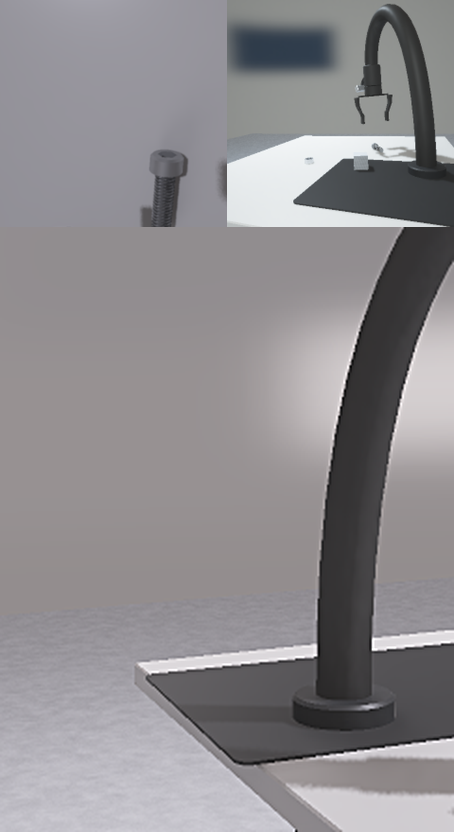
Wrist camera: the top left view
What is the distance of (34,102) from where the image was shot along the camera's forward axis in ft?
0.797

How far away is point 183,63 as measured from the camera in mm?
219

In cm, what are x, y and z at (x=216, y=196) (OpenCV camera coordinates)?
(8.2, 6.8, 23.8)

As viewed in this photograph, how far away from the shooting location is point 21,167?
0.840ft

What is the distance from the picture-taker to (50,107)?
242 millimetres

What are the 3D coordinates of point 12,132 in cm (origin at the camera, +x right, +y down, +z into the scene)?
(-7.2, 1.4, 25.1)

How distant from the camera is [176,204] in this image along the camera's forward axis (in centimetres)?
24.4

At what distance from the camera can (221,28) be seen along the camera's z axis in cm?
20.9

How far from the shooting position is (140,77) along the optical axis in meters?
0.226

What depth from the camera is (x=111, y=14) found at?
0.722 ft

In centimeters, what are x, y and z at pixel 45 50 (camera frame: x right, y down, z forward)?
(-4.6, -4.4, 23.3)

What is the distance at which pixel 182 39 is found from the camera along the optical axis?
0.215 metres
